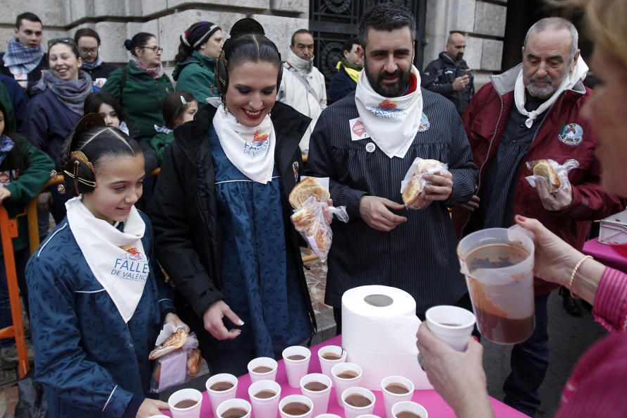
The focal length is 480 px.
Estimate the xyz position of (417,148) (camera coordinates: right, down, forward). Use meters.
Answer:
(0.54, -0.32, 2.51)

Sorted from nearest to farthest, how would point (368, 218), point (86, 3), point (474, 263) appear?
point (474, 263), point (368, 218), point (86, 3)

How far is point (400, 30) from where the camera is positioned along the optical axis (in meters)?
2.45

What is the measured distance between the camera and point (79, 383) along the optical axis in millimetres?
1657

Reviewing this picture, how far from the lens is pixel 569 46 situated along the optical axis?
2.82 m

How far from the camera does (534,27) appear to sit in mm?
2946

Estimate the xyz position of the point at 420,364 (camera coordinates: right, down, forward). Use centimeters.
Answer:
(31, 45, 140)

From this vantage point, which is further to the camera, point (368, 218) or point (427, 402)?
point (368, 218)

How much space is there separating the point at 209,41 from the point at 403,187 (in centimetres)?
332

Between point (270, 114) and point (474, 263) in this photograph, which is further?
point (270, 114)

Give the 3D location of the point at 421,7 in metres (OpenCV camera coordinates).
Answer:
(2.13, -3.99, 9.47)

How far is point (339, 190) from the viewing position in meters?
2.52

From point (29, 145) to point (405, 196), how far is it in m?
2.93

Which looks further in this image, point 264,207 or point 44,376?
point 264,207

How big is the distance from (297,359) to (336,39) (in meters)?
7.09

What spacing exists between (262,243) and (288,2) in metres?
5.51

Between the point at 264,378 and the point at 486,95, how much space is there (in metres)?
2.54

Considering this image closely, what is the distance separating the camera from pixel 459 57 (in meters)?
8.00

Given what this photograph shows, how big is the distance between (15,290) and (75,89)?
1.88 m

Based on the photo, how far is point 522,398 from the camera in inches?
125

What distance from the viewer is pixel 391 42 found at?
8.06ft

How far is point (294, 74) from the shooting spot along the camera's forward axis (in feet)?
18.9

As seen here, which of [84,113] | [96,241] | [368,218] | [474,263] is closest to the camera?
[474,263]
